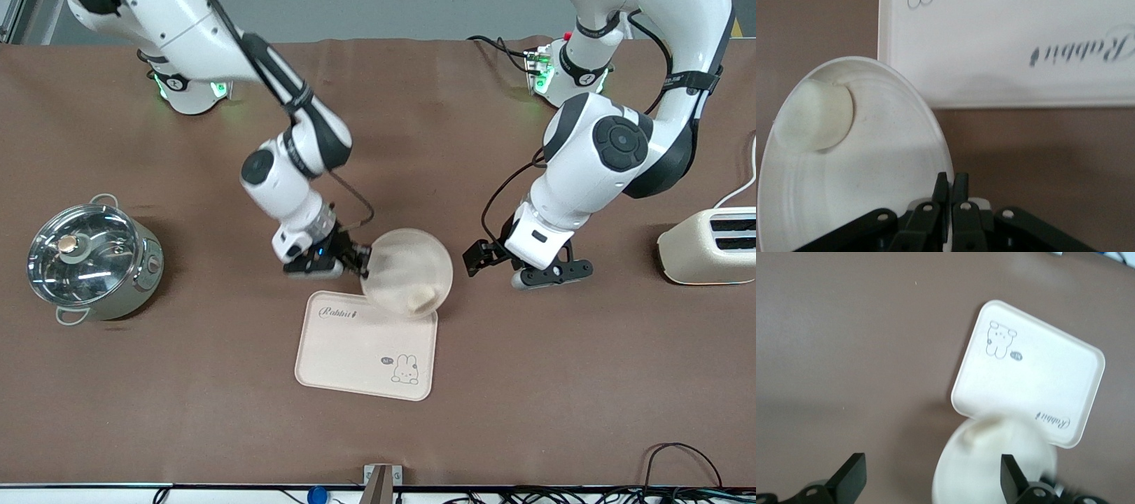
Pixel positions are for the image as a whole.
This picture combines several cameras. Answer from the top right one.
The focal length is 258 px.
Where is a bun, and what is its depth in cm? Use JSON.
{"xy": [814, 116], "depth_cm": 20.7}
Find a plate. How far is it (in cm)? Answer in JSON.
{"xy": [856, 193], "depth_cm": 21.4}
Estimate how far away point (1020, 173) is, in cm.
23.0
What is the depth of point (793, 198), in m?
0.227
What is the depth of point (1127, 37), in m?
0.195
